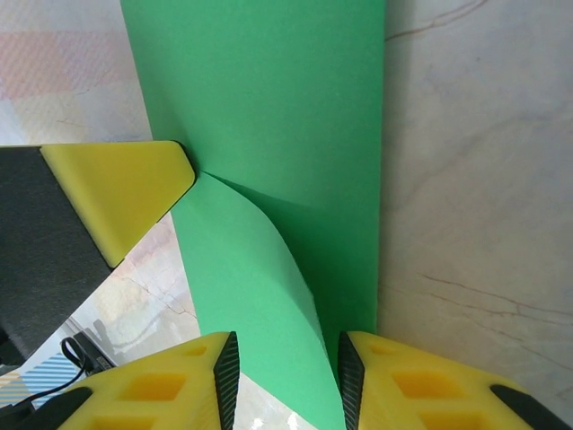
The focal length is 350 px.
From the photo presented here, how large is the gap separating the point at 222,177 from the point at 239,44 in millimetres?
39

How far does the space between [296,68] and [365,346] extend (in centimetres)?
6.3

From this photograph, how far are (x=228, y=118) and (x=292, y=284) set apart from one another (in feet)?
0.169

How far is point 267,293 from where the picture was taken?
4.63 inches

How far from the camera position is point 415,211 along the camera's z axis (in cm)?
7.2

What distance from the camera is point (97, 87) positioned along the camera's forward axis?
0.145 meters

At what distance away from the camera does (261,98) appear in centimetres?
8.7

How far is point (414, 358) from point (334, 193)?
0.039m

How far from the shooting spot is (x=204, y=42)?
9.2 centimetres

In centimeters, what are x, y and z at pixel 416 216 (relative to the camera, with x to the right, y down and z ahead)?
(2.7, 0.0, 7.2)

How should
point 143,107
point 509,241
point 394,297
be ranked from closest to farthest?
point 509,241 → point 394,297 → point 143,107

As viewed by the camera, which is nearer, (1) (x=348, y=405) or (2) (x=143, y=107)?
(1) (x=348, y=405)

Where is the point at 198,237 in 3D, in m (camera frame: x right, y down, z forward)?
(-0.033, 0.009, 0.133)

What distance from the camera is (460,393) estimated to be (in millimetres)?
61

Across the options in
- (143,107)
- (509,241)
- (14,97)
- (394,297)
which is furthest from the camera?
(14,97)

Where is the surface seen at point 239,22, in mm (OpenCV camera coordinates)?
(-11, -45, 82)

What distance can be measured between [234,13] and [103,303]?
0.284 meters

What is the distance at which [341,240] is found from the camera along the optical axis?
0.288ft

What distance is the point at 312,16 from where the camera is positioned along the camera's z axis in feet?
0.227

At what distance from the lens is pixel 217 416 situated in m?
0.072

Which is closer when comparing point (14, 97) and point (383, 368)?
point (383, 368)

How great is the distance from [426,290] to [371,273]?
0.013 metres

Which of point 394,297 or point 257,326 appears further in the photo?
point 257,326
